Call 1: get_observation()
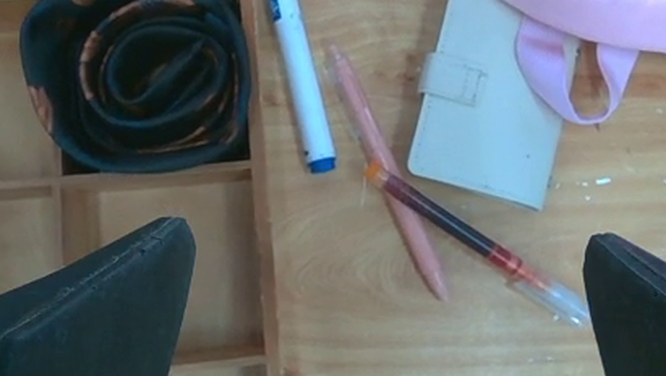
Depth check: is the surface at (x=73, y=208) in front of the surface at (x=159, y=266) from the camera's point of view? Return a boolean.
false
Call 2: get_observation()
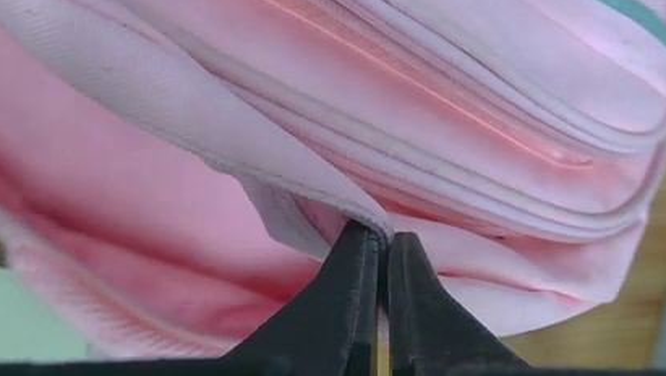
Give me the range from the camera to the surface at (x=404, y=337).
~8.8 cm
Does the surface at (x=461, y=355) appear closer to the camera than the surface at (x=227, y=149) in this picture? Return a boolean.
true
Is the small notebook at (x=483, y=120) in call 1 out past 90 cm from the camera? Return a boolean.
false
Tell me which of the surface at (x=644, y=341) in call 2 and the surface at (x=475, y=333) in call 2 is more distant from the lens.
the surface at (x=644, y=341) in call 2
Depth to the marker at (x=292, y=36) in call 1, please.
~35.4 cm
